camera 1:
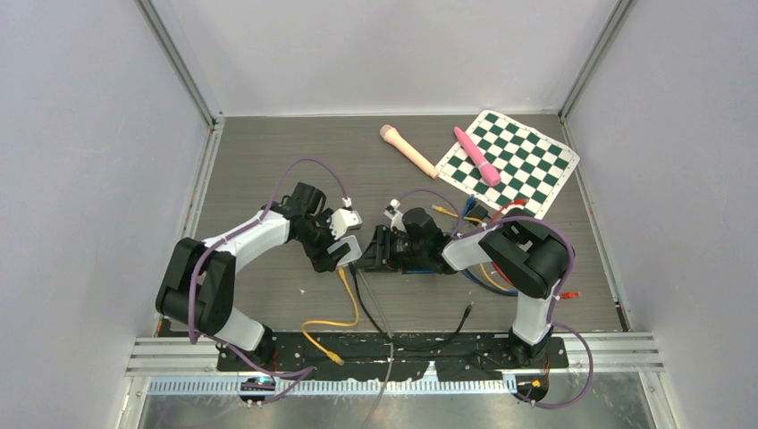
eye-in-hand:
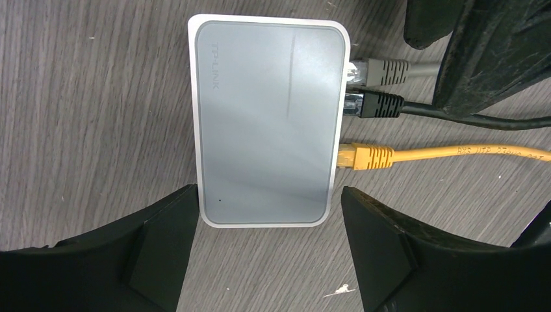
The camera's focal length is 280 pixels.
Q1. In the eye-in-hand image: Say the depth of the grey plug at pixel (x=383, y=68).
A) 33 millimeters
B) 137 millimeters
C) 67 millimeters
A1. B

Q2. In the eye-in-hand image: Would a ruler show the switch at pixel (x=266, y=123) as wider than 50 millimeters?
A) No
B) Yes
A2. B

